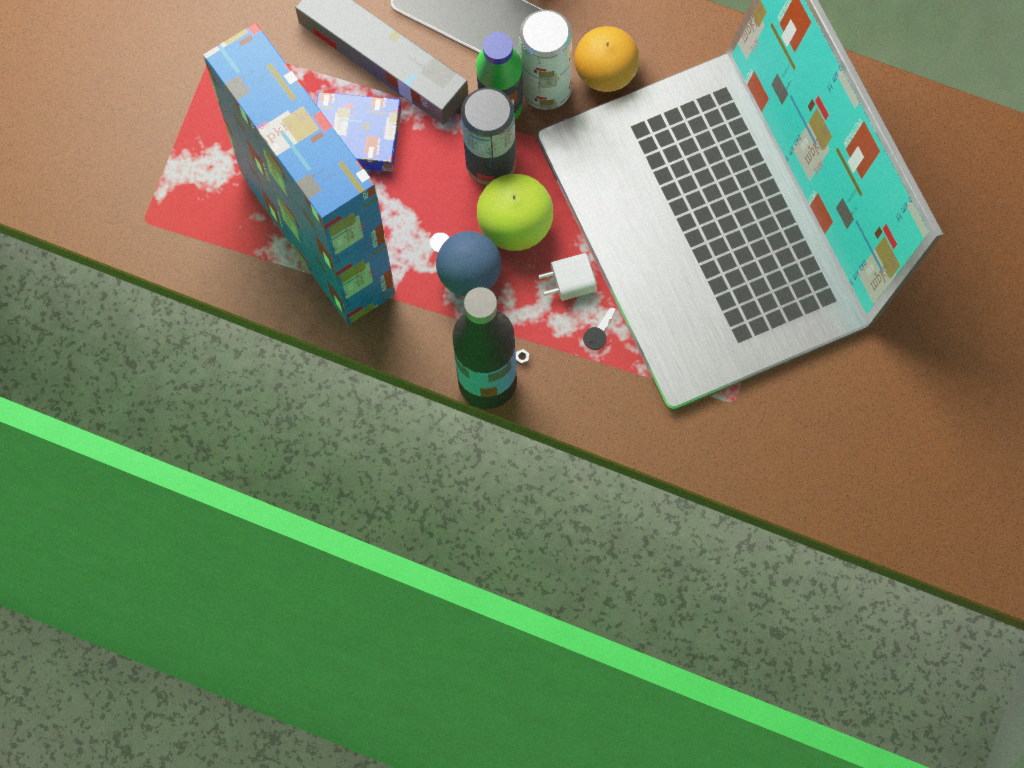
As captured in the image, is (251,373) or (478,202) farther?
(251,373)

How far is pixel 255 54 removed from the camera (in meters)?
2.223

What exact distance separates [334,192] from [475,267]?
0.257 m

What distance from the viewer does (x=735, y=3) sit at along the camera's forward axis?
310.5 cm

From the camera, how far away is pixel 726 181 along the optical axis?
2472 mm

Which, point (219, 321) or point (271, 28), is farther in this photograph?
point (219, 321)

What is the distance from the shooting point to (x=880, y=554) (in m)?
2.358

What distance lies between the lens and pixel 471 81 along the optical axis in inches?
99.50

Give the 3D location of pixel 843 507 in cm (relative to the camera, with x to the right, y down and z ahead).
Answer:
(33.0, 12.3, 237.4)

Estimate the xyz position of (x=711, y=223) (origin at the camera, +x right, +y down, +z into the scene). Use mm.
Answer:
(206, -166, 2457)

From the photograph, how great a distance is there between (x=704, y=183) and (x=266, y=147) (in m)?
0.500

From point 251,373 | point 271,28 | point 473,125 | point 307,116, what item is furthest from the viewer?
point 251,373

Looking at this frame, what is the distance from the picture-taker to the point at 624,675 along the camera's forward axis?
1.994m

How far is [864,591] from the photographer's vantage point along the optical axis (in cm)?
322.3

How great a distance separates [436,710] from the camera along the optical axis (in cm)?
256.8

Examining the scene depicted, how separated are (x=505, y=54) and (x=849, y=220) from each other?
382 mm

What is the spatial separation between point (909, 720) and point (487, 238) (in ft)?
3.628

